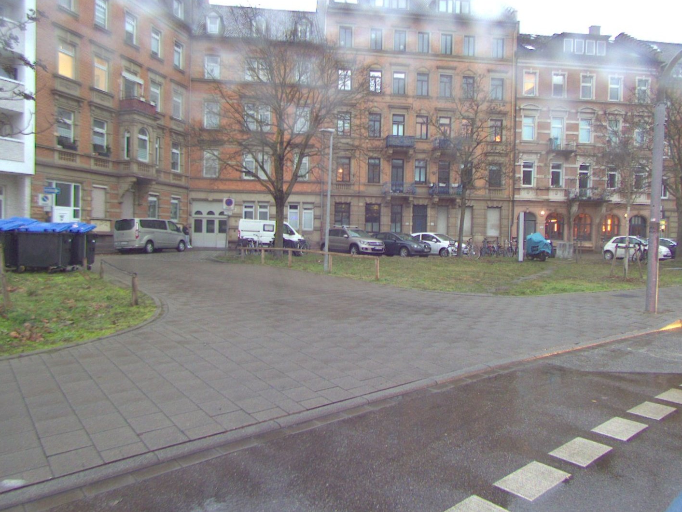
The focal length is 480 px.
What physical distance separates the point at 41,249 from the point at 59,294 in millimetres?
4927

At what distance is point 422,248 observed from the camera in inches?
995

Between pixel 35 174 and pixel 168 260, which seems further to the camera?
pixel 35 174

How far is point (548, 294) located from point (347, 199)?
89.4ft

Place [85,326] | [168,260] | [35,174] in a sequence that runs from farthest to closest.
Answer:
[35,174]
[168,260]
[85,326]

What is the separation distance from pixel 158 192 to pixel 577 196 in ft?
109

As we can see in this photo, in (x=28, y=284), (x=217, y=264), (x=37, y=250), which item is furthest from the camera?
(x=217, y=264)

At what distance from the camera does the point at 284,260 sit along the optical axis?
837 inches

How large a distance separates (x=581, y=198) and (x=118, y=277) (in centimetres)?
3774

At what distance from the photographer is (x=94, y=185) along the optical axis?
91.7 ft

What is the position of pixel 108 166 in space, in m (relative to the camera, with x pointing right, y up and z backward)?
(-14.20, 5.25, -28.67)

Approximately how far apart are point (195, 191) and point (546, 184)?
28708 millimetres

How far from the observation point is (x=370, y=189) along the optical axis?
3836 cm

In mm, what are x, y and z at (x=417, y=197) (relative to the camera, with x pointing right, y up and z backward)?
(6226, 4618, -39023)

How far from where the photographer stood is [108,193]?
1136 inches

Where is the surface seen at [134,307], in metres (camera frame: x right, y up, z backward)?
(-3.63, -0.88, -8.35)

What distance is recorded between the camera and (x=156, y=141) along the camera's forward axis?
3099 centimetres

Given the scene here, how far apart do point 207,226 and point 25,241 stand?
77.5 ft

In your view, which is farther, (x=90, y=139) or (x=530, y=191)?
(x=530, y=191)

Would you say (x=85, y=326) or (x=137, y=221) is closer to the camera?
(x=85, y=326)

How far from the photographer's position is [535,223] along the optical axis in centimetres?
4159

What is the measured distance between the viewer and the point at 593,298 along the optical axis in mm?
11427

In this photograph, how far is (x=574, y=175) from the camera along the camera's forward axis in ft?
134
